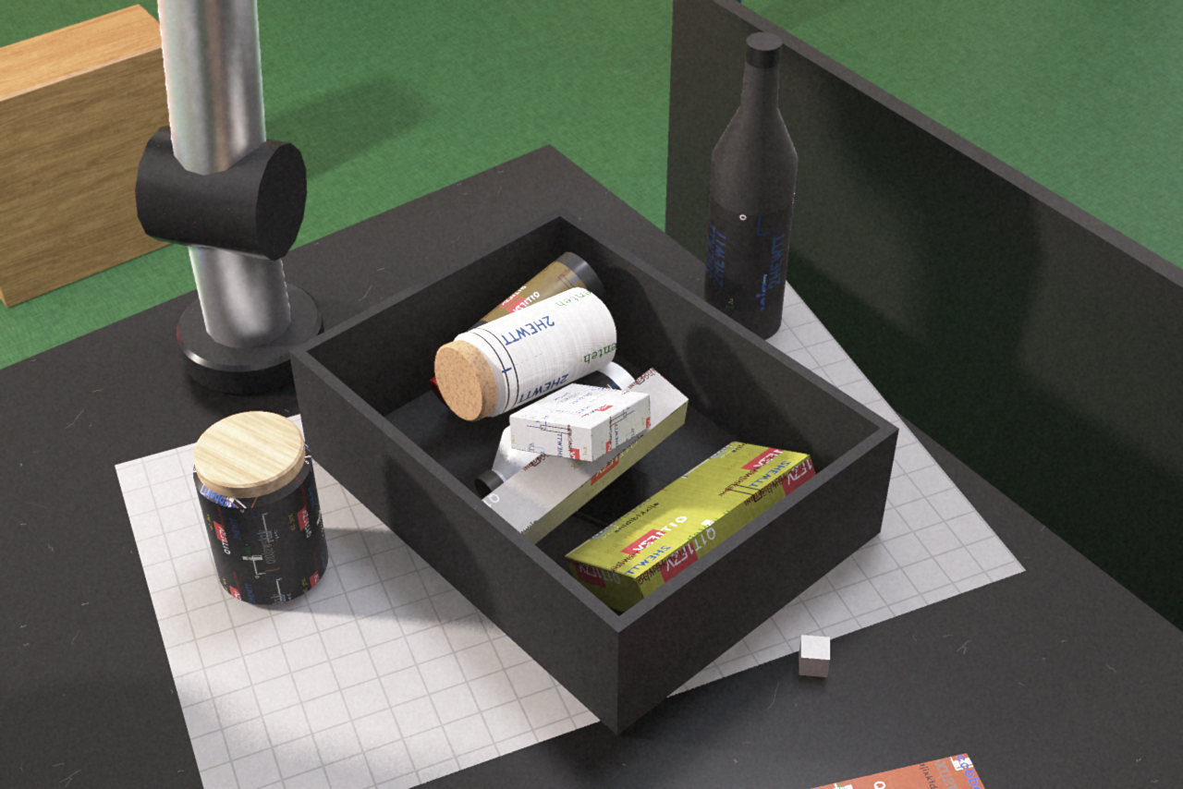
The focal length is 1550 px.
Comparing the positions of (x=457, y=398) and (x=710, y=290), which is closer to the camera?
(x=457, y=398)

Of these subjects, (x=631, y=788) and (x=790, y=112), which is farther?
(x=790, y=112)

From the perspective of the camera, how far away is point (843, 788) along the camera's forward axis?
1086mm

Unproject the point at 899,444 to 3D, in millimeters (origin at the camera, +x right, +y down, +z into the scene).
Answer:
(272, 44, 1373)

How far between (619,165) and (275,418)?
1.704 metres

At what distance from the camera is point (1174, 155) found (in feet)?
9.311

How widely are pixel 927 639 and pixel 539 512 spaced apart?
1.047 ft

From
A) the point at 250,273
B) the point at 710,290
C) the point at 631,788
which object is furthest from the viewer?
the point at 710,290

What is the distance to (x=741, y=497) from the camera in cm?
121.6

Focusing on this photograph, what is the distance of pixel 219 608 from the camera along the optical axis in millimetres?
1238

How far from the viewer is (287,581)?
4.009ft

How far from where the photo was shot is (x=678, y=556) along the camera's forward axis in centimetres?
117.5

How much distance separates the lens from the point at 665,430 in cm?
127.6

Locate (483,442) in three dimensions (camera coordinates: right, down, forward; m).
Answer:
(-0.095, 0.042, 1.373)

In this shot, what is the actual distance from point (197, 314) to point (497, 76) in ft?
5.569

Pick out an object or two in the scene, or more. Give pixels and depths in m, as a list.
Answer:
- box [579,480]: 1.218 m

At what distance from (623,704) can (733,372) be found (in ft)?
1.088

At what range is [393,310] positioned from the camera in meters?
1.333
